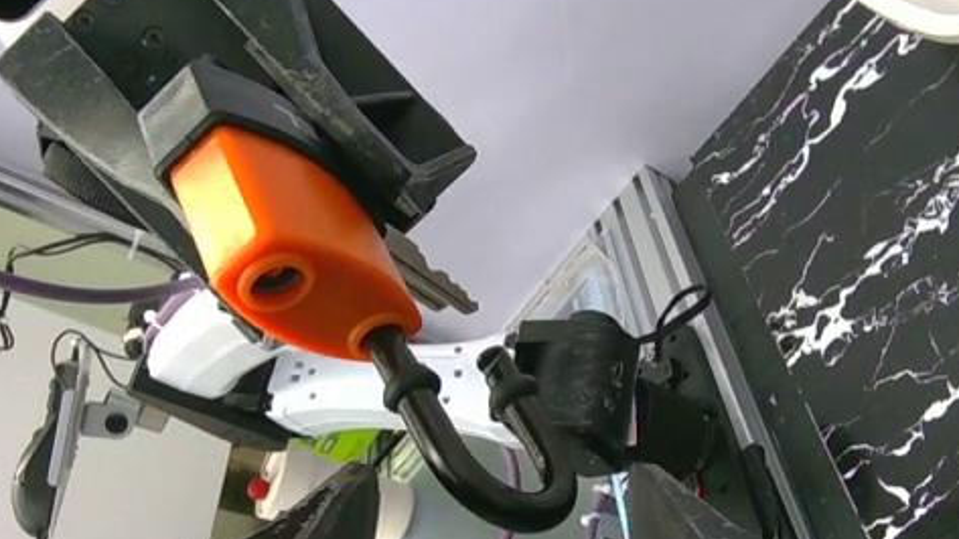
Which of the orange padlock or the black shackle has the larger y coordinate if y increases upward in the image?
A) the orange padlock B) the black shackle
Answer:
A) the orange padlock
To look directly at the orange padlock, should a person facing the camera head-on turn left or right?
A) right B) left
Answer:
A) right
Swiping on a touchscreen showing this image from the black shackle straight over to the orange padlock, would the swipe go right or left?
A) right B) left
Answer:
B) left
